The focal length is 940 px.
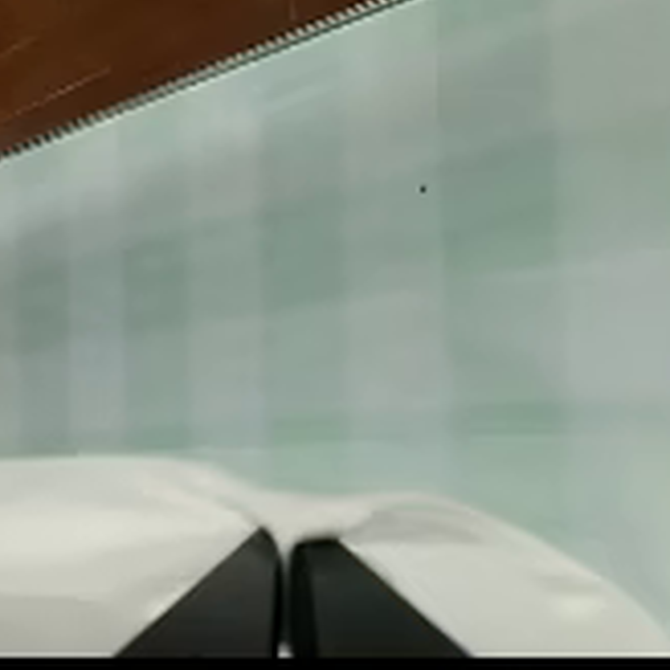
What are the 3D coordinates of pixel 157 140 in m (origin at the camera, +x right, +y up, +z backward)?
(-0.077, 0.084, -0.403)

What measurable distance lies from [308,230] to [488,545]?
0.430 ft

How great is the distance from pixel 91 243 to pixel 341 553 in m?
0.289

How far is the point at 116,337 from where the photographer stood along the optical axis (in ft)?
1.351

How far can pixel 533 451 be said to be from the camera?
29.1 centimetres

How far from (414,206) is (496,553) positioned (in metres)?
0.118

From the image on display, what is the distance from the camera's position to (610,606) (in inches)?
10.85

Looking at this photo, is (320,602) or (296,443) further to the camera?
(296,443)

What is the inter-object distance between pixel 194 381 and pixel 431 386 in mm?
111

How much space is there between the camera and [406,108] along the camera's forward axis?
12.86 inches

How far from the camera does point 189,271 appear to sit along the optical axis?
1.268ft

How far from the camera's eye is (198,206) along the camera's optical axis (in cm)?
38.6

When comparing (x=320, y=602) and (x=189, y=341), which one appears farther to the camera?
(x=189, y=341)

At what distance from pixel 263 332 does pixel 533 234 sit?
0.114 metres

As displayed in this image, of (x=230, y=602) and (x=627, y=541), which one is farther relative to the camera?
(x=627, y=541)

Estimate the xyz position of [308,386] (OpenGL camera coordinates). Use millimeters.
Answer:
(-10, -19, -345)

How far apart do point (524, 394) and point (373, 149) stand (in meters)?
0.103

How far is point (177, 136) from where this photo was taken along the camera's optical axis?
1.296 feet

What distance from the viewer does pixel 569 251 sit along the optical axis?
28.9 centimetres

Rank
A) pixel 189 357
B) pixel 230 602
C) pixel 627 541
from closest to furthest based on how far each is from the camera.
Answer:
1. pixel 230 602
2. pixel 627 541
3. pixel 189 357

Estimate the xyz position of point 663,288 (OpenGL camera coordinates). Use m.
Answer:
(0.093, 0.013, -0.272)

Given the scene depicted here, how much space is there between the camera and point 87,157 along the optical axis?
43.1 centimetres

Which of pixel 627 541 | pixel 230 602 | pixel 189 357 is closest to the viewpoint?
pixel 230 602
